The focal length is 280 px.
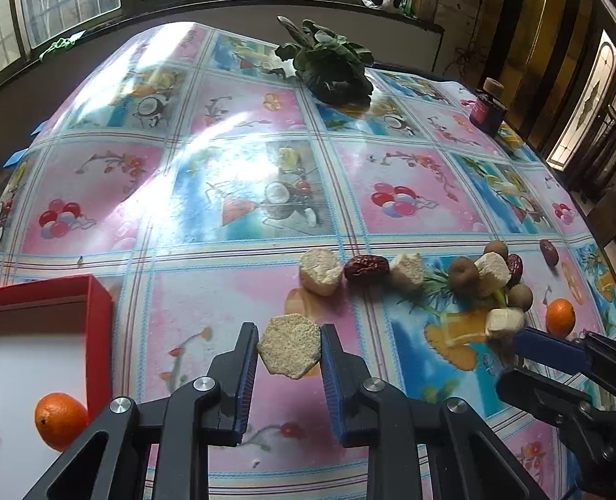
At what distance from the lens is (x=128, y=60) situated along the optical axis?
26.6 centimetres

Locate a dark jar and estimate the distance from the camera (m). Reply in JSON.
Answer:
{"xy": [488, 109], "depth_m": 0.347}

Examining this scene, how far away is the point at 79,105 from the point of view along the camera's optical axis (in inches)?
8.57

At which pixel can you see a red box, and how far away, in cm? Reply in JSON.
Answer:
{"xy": [100, 307], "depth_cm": 13.0}

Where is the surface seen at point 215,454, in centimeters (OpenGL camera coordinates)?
(-4.6, -10.6, -11.0)

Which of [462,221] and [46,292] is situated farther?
[462,221]

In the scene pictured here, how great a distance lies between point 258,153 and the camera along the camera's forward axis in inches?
9.89

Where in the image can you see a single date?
(549,251)

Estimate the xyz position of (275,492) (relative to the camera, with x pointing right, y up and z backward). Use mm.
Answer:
(-14, -123, -101)

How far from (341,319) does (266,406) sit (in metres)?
0.068

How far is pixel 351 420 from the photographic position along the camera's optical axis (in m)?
0.068

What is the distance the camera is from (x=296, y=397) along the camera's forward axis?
134 millimetres

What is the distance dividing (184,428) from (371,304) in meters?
0.137

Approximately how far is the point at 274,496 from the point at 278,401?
5.5 cm

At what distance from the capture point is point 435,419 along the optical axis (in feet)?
0.214

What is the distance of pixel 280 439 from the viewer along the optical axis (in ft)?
0.393

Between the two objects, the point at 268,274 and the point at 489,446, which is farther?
the point at 268,274

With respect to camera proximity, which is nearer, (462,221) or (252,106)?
(462,221)

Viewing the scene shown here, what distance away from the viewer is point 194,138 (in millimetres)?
260

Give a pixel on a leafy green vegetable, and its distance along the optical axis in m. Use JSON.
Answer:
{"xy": [331, 69], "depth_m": 0.317}

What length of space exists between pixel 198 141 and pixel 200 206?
0.321 feet

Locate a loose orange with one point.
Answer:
(560, 317)
